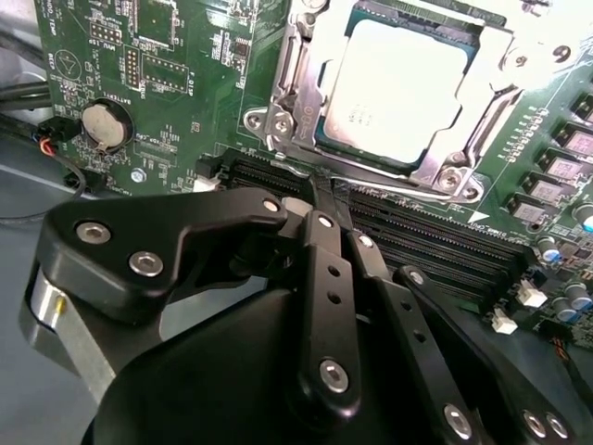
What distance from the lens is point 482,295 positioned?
0.17m

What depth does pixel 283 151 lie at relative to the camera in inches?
6.07

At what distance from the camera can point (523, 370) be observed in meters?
0.17

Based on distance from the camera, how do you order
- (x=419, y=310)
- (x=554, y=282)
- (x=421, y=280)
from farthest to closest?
(x=554, y=282)
(x=421, y=280)
(x=419, y=310)

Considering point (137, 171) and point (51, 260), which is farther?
point (137, 171)

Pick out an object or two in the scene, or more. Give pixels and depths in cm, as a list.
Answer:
- cpu [394, 89]: 12.7 cm

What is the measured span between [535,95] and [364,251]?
0.08 meters

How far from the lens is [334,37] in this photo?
0.12 m

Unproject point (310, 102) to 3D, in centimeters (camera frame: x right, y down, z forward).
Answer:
(0.6, -4.4, 13.6)

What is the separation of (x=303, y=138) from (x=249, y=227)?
0.06 m

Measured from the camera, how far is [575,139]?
12.4 centimetres

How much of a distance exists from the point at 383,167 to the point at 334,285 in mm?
77

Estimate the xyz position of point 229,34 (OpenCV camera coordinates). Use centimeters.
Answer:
(-2.4, -6.9, 13.6)

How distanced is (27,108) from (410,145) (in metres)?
0.19

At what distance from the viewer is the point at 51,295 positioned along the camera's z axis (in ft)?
0.23

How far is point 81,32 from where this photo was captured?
147 mm

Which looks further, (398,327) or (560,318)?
(560,318)

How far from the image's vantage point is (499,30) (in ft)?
0.37
